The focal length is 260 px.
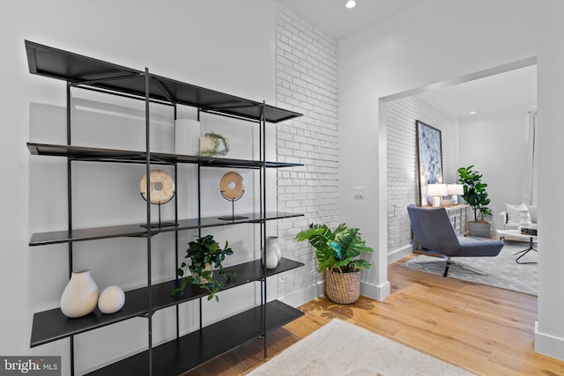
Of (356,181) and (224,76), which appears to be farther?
(356,181)

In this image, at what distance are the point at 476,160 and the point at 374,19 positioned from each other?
17.8ft

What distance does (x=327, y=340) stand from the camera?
2082 millimetres

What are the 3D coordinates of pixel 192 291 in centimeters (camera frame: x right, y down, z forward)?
(-56, 65, 165)

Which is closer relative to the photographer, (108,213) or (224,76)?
(108,213)

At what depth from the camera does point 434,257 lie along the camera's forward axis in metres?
4.48

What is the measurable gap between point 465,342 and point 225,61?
9.69 feet

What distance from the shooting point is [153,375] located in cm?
148

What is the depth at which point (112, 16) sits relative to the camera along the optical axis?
161cm

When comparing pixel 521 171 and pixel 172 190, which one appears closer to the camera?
pixel 172 190

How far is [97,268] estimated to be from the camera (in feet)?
5.07

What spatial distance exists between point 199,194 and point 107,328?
984 millimetres

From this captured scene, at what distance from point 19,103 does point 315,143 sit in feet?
7.65

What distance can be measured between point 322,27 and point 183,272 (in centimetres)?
286

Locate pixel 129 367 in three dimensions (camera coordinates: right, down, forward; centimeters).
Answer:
(-90, 106, 154)

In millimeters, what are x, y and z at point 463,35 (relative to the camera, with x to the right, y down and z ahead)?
(1566, -1318, 2264)

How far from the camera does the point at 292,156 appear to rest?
267 centimetres

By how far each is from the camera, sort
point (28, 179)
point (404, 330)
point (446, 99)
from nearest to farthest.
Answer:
point (28, 179) < point (404, 330) < point (446, 99)

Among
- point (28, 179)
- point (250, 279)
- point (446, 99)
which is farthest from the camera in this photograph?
point (446, 99)

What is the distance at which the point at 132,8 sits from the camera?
5.51ft

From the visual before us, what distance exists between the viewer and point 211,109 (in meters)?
2.04

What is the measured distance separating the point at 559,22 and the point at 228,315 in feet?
10.6

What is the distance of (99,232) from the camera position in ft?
4.45
